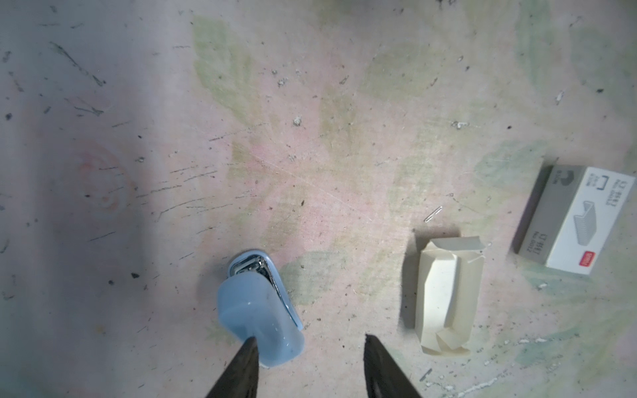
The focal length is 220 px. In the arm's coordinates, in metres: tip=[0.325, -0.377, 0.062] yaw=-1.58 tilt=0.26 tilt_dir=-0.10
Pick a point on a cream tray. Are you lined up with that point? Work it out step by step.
Cream tray: pixel (445, 302)
Where the gripper would land: (306, 285)
Offset right in the picture ≈ 0.093 m
Offset up in the picture ≈ -0.014 m
Picture right, in the arm's axes = (cos(yaw), sin(yaw)) = (cos(-1.58), sin(-1.58)) = (-0.009, -1.000)
Picture up, in the arm's axes = (-sin(yaw), cos(yaw)) = (1.000, -0.009)
Move = offset right * picture right + offset up * picture up = 0.093 * (-0.009, -1.000) + (-0.014) * (1.000, -0.009) = (-0.015, -0.093) m
New position = tip + move = (0.325, -0.377) + (-0.015, -0.093) = (0.310, -0.470) m
Length of the move = sqrt((-0.015)^2 + (-0.093)^2) = 0.094 m
Lined up (within 0.02 m)? 0.094 >= 0.02, so no
